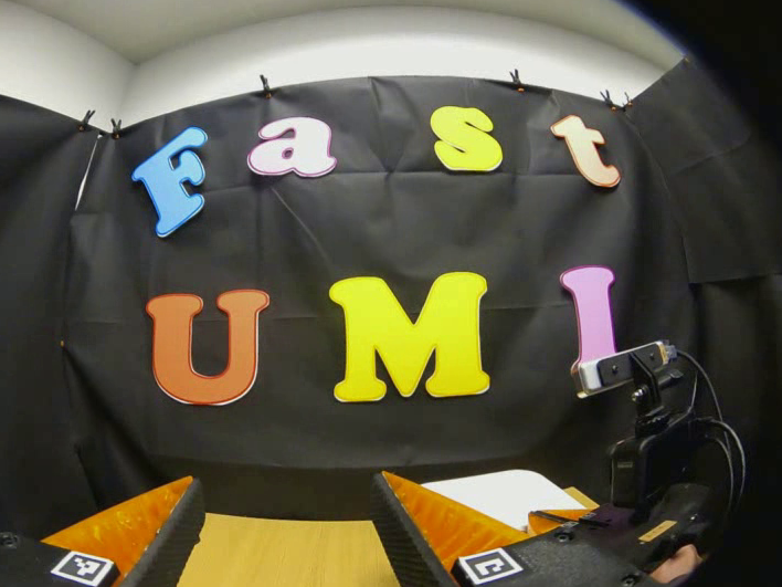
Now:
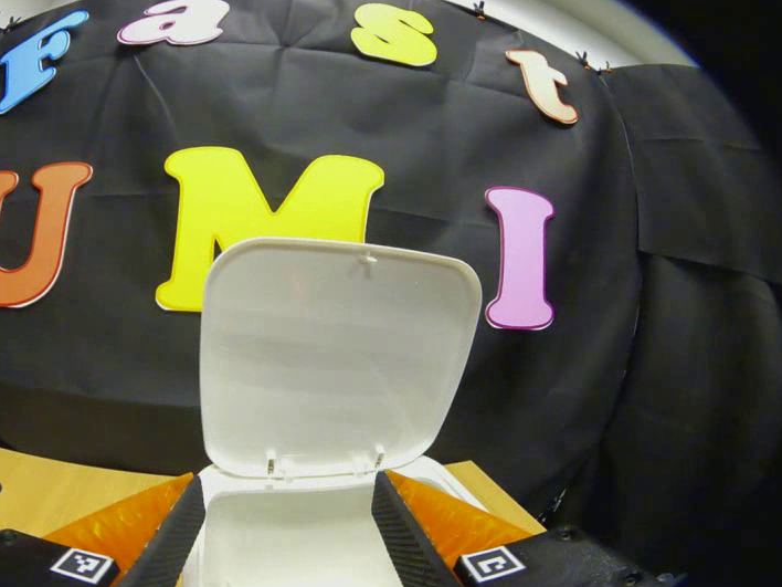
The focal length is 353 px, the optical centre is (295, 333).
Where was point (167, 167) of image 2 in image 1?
[331, 296]
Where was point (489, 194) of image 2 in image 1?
[564, 277]
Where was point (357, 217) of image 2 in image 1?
[472, 321]
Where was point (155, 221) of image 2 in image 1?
[326, 336]
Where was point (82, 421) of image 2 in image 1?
[273, 487]
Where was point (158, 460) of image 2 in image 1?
[337, 511]
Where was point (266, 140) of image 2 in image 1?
[400, 268]
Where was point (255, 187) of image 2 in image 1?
[398, 306]
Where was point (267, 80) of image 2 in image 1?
[387, 210]
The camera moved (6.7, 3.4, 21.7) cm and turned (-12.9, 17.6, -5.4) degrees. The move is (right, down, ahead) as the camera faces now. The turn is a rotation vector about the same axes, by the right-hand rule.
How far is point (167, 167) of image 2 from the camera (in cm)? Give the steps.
In image 1: (331, 296)
Lens distortion: too large to triangulate
Depth ≈ 45.6 cm
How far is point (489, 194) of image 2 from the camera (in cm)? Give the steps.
In image 1: (564, 277)
Lens distortion: too large to triangulate
Depth ≈ 51.7 cm
